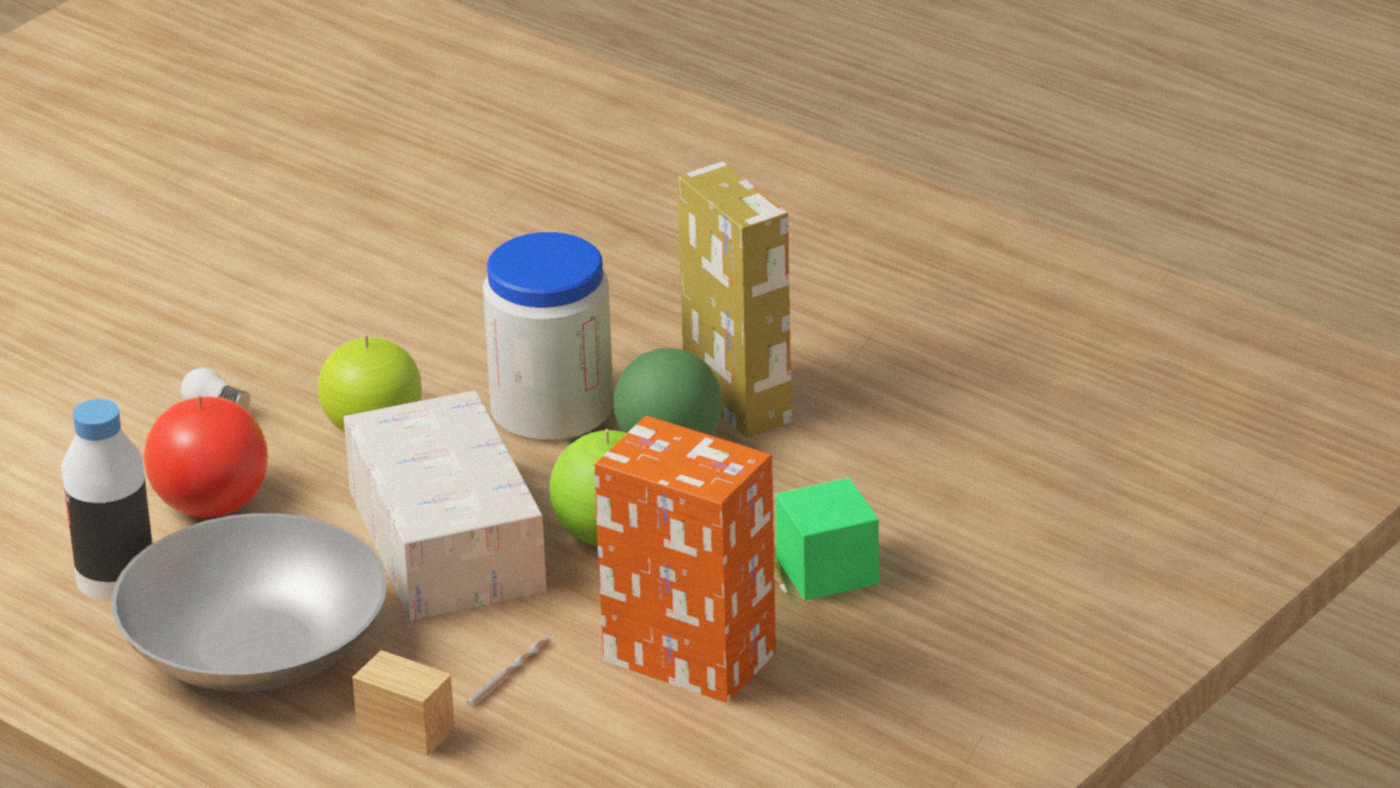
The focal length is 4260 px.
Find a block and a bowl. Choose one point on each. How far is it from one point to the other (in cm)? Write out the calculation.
Block: at (403, 703), depth ≈ 264.2 cm
Bowl: at (249, 600), depth ≈ 279.1 cm
Gap in the image plane ≈ 12.5 cm
Depth gap = 279.1 - 264.2 = 14.9 cm
Distance = √(gap in the image plane² + depth gap²) = √(12.5² + 14.9²) = 19.4 cm
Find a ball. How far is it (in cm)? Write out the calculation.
Location: (668, 391)
Edges: (615, 389), (721, 393)
Apparent span = √((721 - 615)² + (393 - 389)²) = 106 px
Physical span ≈ 7.2 cm
Distance from the camera = focal length × physical span / apparent span = 4260 × 7.2 / 106 = 289.4 cm
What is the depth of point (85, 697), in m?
2.715
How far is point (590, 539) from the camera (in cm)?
281.4
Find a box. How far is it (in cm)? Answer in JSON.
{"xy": [445, 505], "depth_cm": 277.5}
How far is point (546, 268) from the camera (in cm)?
290.1
